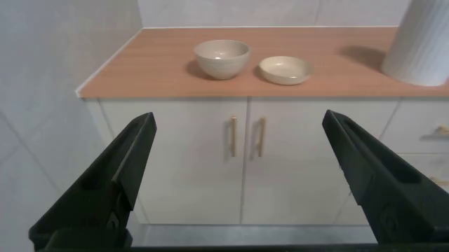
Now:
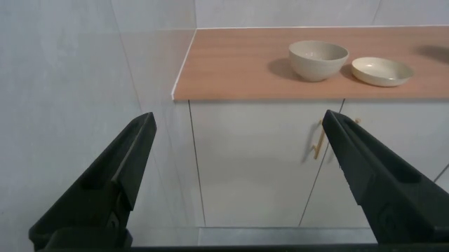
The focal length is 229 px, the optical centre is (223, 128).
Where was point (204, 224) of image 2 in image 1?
[147, 221]
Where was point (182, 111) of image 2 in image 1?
[91, 109]
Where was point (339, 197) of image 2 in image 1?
[274, 194]
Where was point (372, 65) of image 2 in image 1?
[282, 64]
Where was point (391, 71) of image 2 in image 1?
[299, 69]
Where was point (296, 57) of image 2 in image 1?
[196, 56]
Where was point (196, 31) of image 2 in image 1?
[140, 30]
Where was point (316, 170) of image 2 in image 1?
[242, 167]
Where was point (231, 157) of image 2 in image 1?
[154, 154]
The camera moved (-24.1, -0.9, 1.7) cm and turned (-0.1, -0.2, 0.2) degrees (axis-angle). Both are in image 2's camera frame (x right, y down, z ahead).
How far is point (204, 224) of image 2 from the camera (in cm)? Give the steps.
Same point in image 1: (147, 221)
Lens distortion: small
Without the rotation = (147, 221) rotated by (0.1, 0.2, -0.2) degrees = (148, 221)
Shift in x = 148 - 204 = -56 px
Pixels from centre = 148 - 223 = -75 px
Depth = (focal length × move right - pixels from centre × move ahead) / shift = (229 × (-24.1) - (-75) × 1.7) / (-56) = (-5518.9 - (-127.5)) / (-56) = -5391.4 / (-56) = 96.3 cm
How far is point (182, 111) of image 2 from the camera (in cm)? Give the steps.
Same point in image 1: (91, 109)
Lens distortion: small
Without the rotation = (91, 109) rotated by (0.1, 0.2, -0.2) degrees = (92, 109)
Shift in x = 92 - 182 = -90 px
Pixels from centre = 92 - 223 = -131 px
Depth = (focal length × move right - pixels from centre × move ahead) / shift = (229 × (-24.1) - (-131) × 1.7) / (-90) = (-5518.9 - (-222.7)) / (-90) = -5296.2 / (-90) = 58.8 cm
